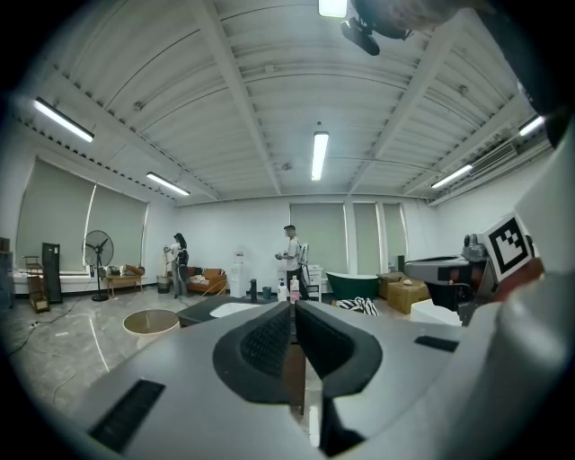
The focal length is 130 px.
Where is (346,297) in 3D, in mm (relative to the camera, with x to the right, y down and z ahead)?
(1265, 1471, 2695)

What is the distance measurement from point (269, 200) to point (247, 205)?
673mm

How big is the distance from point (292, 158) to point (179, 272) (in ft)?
11.44

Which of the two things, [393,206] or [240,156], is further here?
[393,206]

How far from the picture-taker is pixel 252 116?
132.7cm

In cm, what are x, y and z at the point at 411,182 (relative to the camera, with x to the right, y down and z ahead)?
(328.1, -131.4, 280.4)

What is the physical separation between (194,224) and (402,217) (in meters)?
6.52

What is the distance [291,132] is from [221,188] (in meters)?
2.54

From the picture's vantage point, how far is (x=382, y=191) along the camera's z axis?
3263 mm

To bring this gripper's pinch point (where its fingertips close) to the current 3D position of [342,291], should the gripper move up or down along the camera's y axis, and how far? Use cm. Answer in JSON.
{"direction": "down", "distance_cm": 127.7}

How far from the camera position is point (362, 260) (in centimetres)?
338.6

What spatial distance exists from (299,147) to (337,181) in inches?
61.59

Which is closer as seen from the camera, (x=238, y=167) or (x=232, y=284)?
(x=238, y=167)

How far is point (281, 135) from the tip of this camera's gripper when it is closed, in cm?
226.9

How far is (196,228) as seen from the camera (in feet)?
12.55

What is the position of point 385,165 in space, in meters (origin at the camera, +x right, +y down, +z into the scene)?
(2.050, -1.397, 2.351)

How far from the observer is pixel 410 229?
10.625 feet

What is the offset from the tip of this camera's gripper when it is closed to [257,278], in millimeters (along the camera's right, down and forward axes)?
(-853, 1192, 3346)

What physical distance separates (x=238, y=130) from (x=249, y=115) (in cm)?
50.9

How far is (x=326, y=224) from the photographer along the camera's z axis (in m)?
3.64

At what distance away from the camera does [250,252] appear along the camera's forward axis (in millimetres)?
3589

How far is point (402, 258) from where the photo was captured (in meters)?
3.25

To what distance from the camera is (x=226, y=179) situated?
9.803ft

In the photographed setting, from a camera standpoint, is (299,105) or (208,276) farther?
(208,276)

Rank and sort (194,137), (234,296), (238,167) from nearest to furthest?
(194,137) → (238,167) → (234,296)

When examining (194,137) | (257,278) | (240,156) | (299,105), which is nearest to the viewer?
(299,105)

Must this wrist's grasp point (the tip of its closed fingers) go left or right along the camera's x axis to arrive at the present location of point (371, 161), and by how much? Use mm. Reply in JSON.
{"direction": "right", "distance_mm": 1419}
